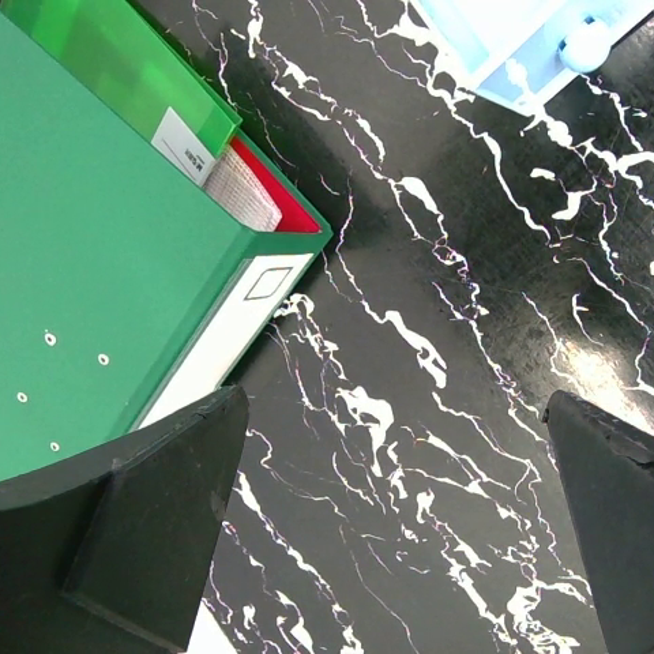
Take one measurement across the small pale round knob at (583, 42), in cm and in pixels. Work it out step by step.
Physical size ≈ 1.7 cm
Edge pixels: (571, 30), (603, 62)
Size in the image = √((603 - 571)² + (62 - 30)²) = 45 px
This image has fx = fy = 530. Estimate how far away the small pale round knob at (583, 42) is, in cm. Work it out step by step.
Distance from the camera = focal length × physical size / size in the image = 530 × 1.7 / 45 = 20.0 cm
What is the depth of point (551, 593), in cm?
29.2
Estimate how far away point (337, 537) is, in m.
0.349
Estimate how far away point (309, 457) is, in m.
0.345
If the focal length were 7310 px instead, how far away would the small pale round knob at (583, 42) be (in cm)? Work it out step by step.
Distance from the camera = focal length × physical size / size in the image = 7310 × 1.7 / 45 = 276.2 cm
